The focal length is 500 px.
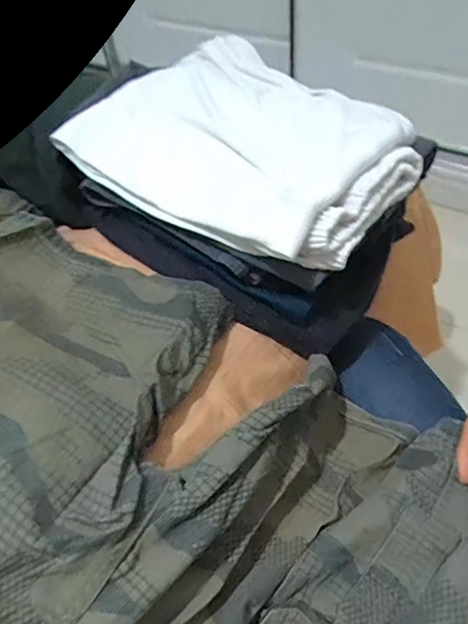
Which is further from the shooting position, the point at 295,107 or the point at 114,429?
the point at 295,107

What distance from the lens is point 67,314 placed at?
17.58 inches

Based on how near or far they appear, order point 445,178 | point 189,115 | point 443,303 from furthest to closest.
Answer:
point 443,303, point 445,178, point 189,115

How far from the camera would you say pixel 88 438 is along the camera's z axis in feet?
1.16

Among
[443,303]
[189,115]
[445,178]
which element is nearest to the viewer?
[189,115]

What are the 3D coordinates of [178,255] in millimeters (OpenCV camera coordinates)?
(-53, -54, 471)

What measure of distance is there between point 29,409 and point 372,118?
0.35 m

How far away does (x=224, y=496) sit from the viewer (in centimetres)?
34.4

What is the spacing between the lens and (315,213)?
36.5 cm

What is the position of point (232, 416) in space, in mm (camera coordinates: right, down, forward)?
(-2, 87, 416)

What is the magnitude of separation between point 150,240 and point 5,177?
0.18 meters

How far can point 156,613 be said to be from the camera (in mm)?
337

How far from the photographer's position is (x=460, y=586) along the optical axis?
0.34m

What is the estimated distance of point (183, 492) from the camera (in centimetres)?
33.8

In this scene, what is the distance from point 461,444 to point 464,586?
0.314ft

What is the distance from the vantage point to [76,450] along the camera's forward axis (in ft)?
1.14

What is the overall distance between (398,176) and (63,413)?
318 millimetres

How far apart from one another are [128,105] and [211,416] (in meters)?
0.31

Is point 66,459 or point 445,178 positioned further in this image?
point 445,178

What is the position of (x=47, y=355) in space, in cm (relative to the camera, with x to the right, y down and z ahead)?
(-15.2, 3.5, 40.5)

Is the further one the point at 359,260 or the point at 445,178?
the point at 445,178

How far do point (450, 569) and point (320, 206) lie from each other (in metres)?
0.27

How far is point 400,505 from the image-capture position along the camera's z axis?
37.9 cm
